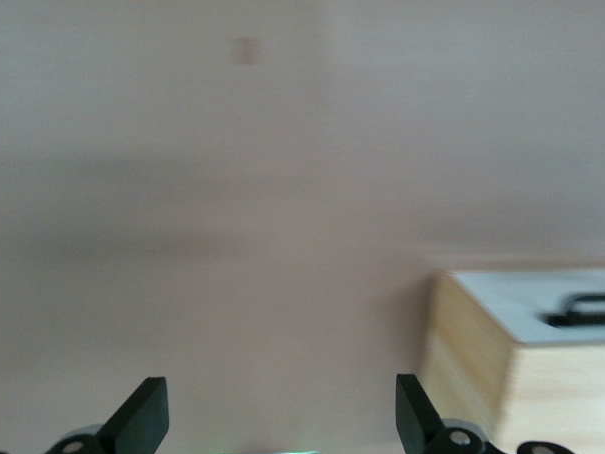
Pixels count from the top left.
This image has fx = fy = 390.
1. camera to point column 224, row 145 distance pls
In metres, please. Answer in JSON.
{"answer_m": 0.502}
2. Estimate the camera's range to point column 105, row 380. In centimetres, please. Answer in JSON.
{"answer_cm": 59.8}
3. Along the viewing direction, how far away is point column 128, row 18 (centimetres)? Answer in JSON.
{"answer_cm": 45.1}
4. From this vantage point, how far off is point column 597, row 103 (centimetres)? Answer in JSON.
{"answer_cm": 52.0}
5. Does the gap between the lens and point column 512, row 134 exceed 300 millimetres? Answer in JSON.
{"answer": true}
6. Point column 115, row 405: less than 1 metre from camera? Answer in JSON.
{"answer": true}
